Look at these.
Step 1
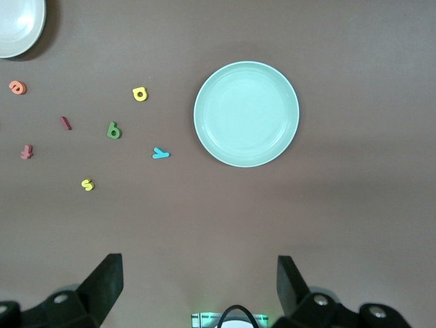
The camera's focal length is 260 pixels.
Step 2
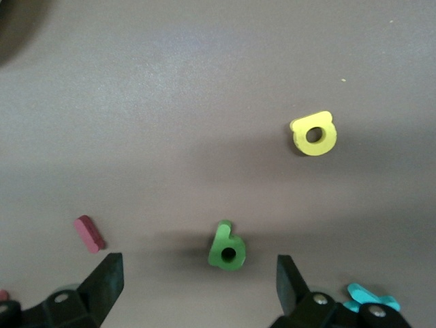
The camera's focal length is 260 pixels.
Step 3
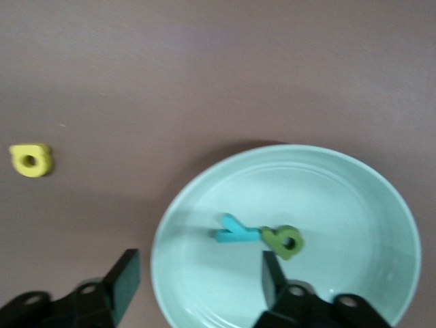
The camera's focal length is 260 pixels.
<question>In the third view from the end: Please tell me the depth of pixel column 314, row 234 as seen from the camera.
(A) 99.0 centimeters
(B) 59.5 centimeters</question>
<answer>(B)</answer>
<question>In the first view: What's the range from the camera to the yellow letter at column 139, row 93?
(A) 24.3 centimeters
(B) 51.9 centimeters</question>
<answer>(B)</answer>
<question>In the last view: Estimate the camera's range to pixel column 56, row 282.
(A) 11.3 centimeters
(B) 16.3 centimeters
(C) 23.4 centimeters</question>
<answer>(C)</answer>
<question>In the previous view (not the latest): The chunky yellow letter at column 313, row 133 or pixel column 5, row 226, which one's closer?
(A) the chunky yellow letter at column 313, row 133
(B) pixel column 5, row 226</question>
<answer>(A)</answer>
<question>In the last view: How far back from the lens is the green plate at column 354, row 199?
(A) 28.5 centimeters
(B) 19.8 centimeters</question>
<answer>(B)</answer>
